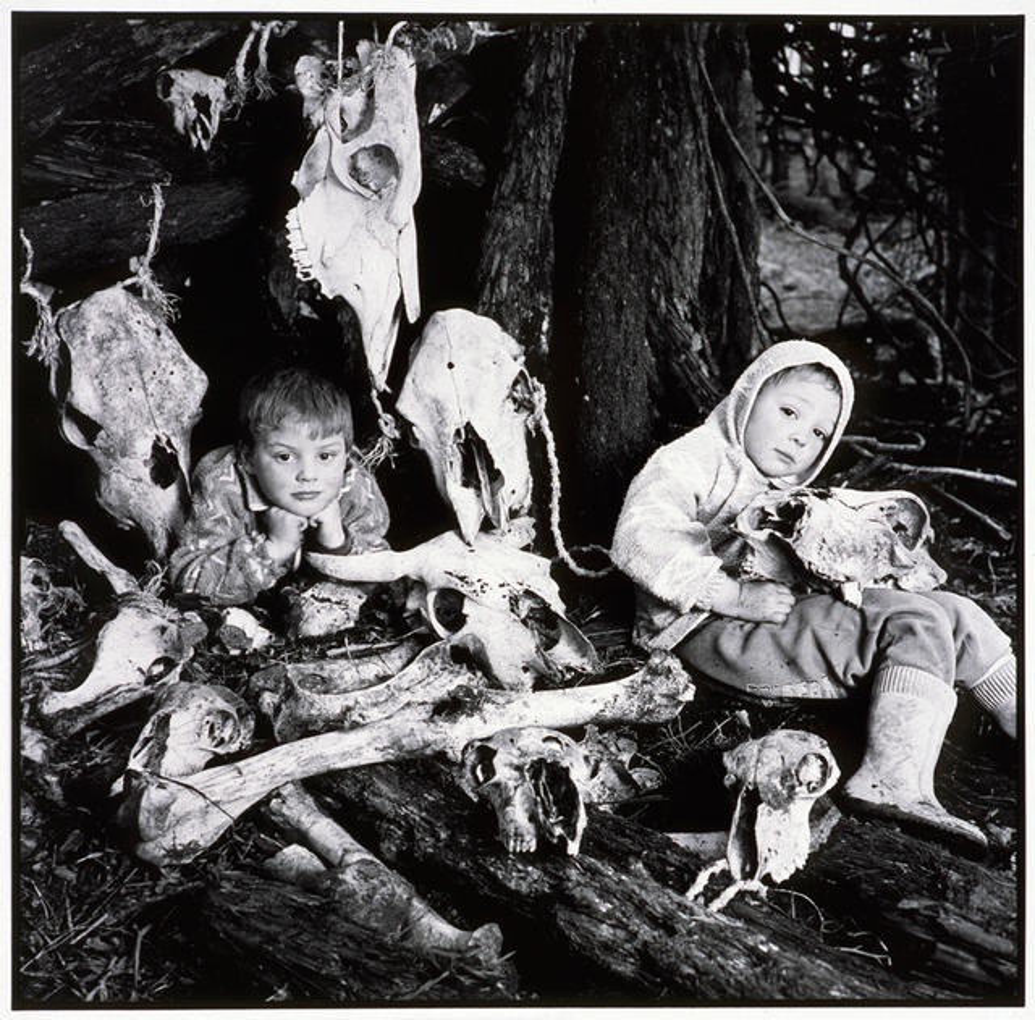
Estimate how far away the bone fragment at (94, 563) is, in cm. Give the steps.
Opposite edges: (61, 521), (132, 593)
Real size ≈ 23.6 cm
Apparent size = √((132 - 61)² + (593 - 521)²) = 101 px
Focal length ≈ 1340 px
Distance from the camera = focal length × real size / apparent size = 1340 × 23.6 / 101 = 313.1 cm
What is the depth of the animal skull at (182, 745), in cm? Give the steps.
Opposite edges: (111, 789), (254, 721)
Real size ≈ 32.1 cm
Apparent size = √((254 - 111)² + (789 - 721)²) = 158 px
Distance from the camera = focal length × real size / apparent size = 1340 × 32.1 / 158 = 272.2 cm
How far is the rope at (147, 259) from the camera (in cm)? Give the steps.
Opposite edges: (152, 184), (167, 321)
Real size ≈ 33.6 cm
Apparent size = √((167 - 152)² + (321 - 184)²) = 138 px
Distance from the camera = focal length × real size / apparent size = 1340 × 33.6 / 138 = 326.3 cm
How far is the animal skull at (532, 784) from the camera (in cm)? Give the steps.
Opposite edges: (458, 783), (590, 783)
Real size ≈ 25.9 cm
Apparent size = 590 - 458 = 132 px
Distance from the camera = focal length × real size / apparent size = 1340 × 25.9 / 132 = 262.9 cm
